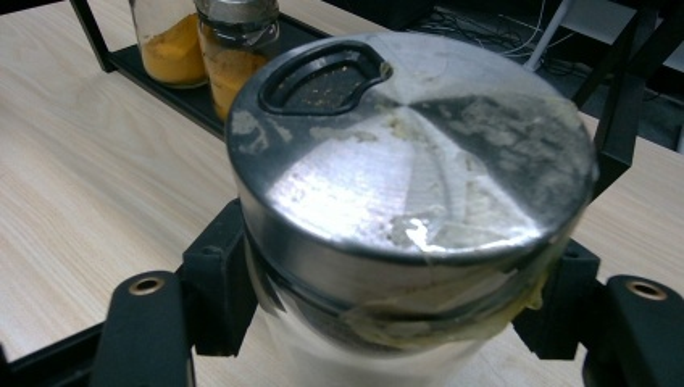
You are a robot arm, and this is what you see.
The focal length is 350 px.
What's the distance to the metal-lidded jar at <404, 152> from the camera position? Roughly is fine.

approx. 6 centimetres

what's the real distance pixel <478, 195> to pixel <586, 234>
Roughly is fine.

approx. 29 centimetres

When you look at this photo, can you tell me which of the two, pixel <662, 181> or pixel <478, 195>, is positioned farther away from the camera that took it?

pixel <662, 181>

Which object has the greater depth, pixel <657, 318> or pixel <586, 234>?

pixel <586, 234>

For this image, determine the depth of pixel <171, 178>. Roughly is fine.

approx. 27 centimetres

For this image, determine the depth of pixel <612, 54>. Roughly is fine.

approx. 26 centimetres

Looking at this photo, what's the depth of pixel <678, 244>? Roughly is fine.

approx. 29 centimetres

